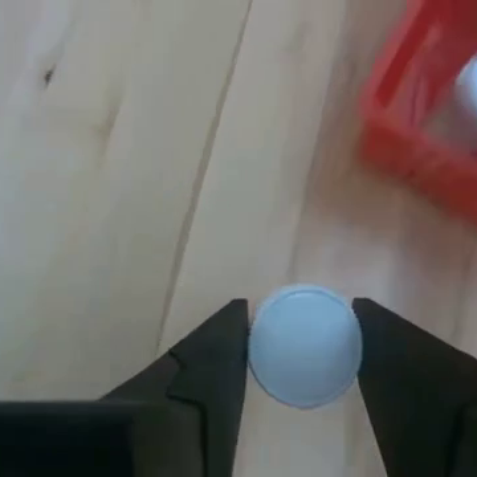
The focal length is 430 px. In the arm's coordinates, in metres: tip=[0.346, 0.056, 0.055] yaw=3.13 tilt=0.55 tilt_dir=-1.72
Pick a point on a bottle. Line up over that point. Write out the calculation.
Bottle: pixel (305, 346)
Going straight down, the gripper lands at: (301, 313)
Offset right in the picture ≈ -0.002 m
Offset up in the picture ≈ -0.008 m
Picture right, in the arm's axes = (cos(yaw), sin(yaw)) = (cos(3.13), sin(3.13)) = (-1.000, 0.012)
Picture up, in the arm's axes = (-sin(yaw), cos(yaw)) = (-0.012, -1.000)
Move = offset right × picture right + offset up × picture up = -0.002 × (-1.000, 0.012) + (-0.008) × (-0.012, -1.000) = (0.002, 0.008) m
New position = tip + move = (0.346, 0.056) + (0.002, 0.008) = (0.348, 0.064) m
Length of the move = √(0.002² + 0.008²) = 0.008 m
Lined up before moving (within 0.02 m)? 0.008 < 0.02, so yes
